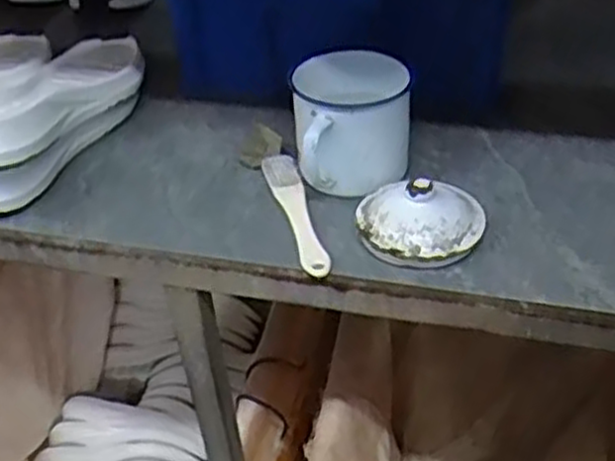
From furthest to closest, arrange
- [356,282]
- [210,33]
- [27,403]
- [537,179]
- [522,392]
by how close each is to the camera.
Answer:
1. [27,403]
2. [522,392]
3. [210,33]
4. [537,179]
5. [356,282]

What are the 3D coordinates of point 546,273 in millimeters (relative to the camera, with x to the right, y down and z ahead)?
(184, 33, 600)

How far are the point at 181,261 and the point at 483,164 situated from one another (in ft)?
0.936

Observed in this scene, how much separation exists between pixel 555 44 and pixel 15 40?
1.952ft

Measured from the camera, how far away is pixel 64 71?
0.819 m

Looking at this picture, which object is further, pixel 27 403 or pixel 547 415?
pixel 27 403

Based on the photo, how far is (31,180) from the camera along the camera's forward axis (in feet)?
2.242

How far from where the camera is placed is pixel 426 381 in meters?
1.089

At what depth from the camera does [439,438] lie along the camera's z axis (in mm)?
1151

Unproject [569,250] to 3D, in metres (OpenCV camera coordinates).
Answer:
(0.206, 0.016, 0.610)

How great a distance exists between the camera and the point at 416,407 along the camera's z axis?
3.660ft

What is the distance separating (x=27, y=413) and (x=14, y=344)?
0.131m

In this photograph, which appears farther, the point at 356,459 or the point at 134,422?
the point at 134,422

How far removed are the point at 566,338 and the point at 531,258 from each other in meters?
0.069

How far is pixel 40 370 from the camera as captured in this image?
1289 millimetres

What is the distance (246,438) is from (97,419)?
0.413m

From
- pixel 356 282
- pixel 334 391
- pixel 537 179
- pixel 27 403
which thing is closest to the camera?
pixel 356 282

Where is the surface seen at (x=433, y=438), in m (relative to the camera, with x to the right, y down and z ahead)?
(0.185, 0.307, 1.150)

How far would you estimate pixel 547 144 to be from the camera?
2.409 ft

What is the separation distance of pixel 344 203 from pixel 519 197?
15.2cm

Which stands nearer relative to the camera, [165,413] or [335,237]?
[335,237]

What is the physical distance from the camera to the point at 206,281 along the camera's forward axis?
65.2cm

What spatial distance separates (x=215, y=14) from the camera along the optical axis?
0.772 metres
